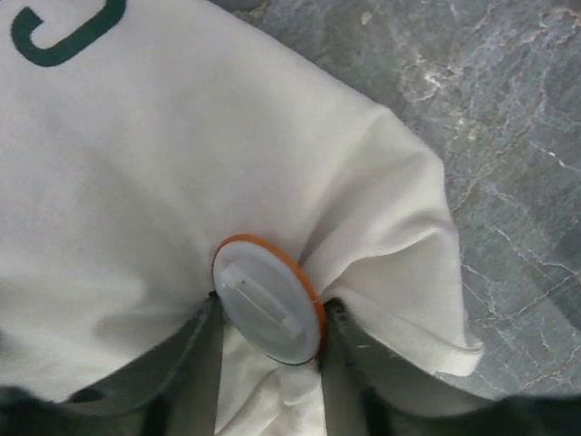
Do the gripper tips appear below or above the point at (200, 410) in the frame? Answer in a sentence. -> In the frame, the gripper tips are above the point at (200, 410).
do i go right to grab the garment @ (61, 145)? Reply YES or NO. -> NO.
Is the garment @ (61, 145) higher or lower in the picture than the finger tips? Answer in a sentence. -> The garment @ (61, 145) is higher in the picture.
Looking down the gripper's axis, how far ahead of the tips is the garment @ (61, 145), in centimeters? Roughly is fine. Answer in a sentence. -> Depth-wise, along the approach, the garment @ (61, 145) lies in front of the fingers by 1 centimeter.
